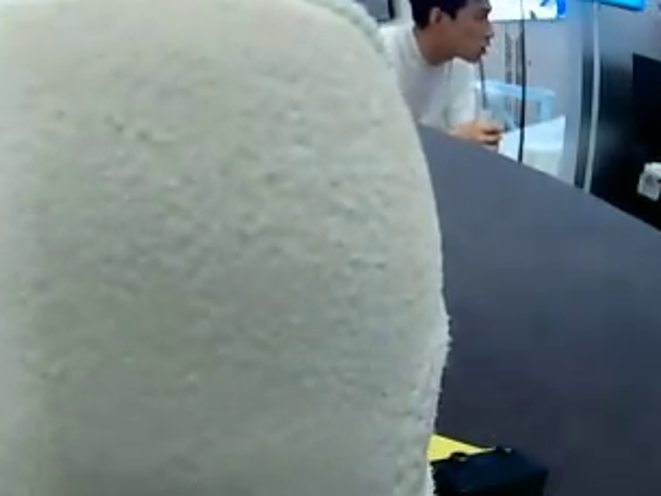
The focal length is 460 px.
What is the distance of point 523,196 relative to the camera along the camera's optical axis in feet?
1.393

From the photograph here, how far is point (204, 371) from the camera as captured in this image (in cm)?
3.8

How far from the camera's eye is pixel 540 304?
0.770ft

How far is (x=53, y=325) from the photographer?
0.034 m

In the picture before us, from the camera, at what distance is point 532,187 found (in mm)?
457

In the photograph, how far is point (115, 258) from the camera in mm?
35

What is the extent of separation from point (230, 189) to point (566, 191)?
49.4cm

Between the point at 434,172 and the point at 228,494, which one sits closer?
the point at 228,494

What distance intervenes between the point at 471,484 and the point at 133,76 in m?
0.084

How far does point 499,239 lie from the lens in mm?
318

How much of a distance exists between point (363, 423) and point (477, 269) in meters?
0.246

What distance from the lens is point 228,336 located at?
0.038 meters

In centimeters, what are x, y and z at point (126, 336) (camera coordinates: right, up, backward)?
(-1.7, -0.8, -3.6)

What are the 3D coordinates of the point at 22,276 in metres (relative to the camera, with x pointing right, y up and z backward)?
(-0.027, -0.003, -0.033)

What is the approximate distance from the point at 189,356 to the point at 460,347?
0.178 m

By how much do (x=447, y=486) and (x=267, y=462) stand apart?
5.5cm

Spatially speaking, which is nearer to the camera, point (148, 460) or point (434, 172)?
point (148, 460)

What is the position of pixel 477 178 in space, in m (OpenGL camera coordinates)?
(0.163, 0.073, -0.480)

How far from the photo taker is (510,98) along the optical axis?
2439mm

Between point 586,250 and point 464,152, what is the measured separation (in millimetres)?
326
